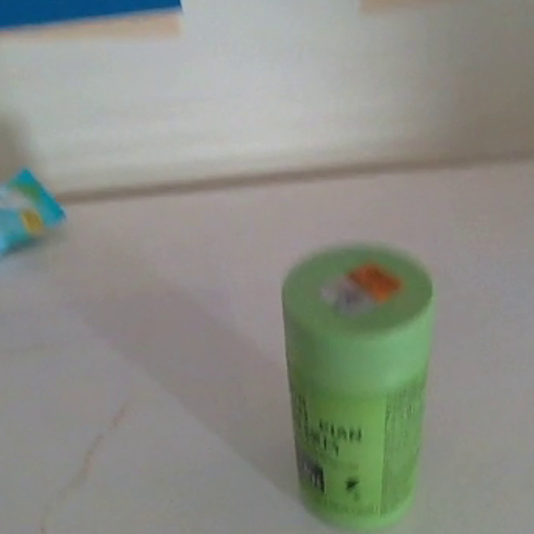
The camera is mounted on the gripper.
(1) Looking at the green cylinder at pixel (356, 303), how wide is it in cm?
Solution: 4.4
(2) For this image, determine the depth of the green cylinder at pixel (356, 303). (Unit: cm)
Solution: 19.1
